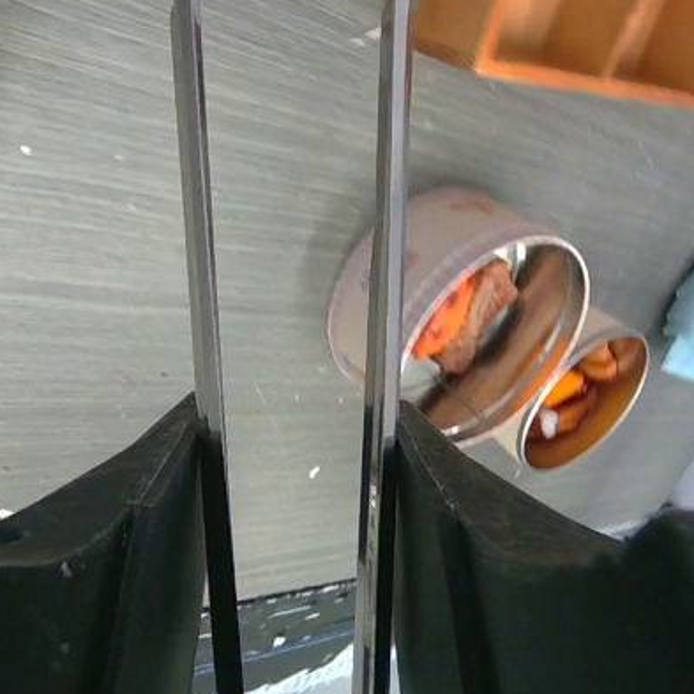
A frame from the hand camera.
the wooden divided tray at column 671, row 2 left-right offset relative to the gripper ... right: 21 cm
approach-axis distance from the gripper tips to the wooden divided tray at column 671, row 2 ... 30 cm
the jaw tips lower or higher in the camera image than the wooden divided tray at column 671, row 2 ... lower
